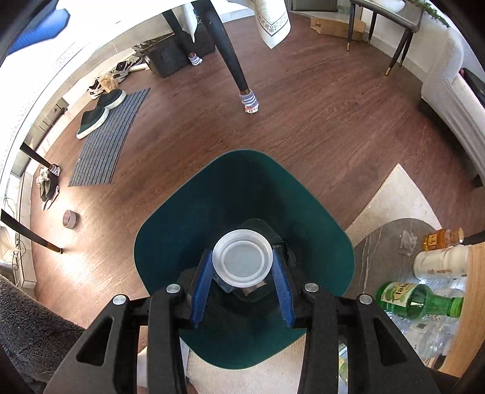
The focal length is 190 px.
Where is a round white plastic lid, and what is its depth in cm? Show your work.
Location: (242, 261)
Edge pixels: (236, 229), (248, 287)
Size in the image = sqrt((248 - 236)**2 + (287 - 229)**2) = 59 px
Actual size ~ 3.9 cm
Distance from the camera = focal length * actual size / size in the image = 190 * 3.9 / 59 = 12.6 cm
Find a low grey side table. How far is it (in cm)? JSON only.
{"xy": [379, 242], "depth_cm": 30.1}
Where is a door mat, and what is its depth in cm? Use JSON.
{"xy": [109, 139], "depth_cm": 68.0}
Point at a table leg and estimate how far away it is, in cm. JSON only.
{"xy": [233, 55], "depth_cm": 38.6}
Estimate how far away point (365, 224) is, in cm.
43.5
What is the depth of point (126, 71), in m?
0.872
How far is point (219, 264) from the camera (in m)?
0.114
